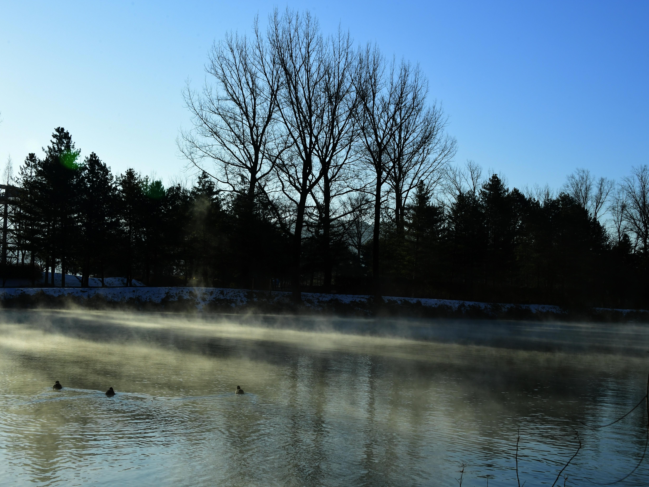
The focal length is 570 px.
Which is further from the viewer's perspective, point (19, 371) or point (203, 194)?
point (203, 194)

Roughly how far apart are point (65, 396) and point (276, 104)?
91.1 feet

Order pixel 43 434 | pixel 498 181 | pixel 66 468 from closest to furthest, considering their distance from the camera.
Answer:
1. pixel 66 468
2. pixel 43 434
3. pixel 498 181

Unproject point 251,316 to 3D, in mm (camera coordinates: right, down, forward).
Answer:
(-3298, 3304, 25966)

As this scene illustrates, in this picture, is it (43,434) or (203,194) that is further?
(203,194)

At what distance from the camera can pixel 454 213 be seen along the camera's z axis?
149 feet

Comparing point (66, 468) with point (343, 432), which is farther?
point (343, 432)

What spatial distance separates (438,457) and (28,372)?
7059 mm

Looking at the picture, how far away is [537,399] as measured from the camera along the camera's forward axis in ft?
28.0

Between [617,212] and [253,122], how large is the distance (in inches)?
1925

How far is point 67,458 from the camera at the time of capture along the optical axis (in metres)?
5.23

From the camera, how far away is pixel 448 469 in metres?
5.20

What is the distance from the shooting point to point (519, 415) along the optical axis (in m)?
7.47

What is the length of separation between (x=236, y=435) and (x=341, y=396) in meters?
2.49

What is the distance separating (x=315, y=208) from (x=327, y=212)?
33.1 inches

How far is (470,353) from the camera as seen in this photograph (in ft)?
47.1

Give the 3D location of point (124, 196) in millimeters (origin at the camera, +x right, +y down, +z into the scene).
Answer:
(-14712, -3499, 42476)

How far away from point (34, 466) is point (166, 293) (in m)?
24.8

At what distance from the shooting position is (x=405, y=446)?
589cm

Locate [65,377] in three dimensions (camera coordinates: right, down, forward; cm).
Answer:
(-406, 210, 904)

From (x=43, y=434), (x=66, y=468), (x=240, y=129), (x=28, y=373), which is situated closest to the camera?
(x=66, y=468)

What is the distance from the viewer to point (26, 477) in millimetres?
4748

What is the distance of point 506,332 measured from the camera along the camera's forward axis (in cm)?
2212
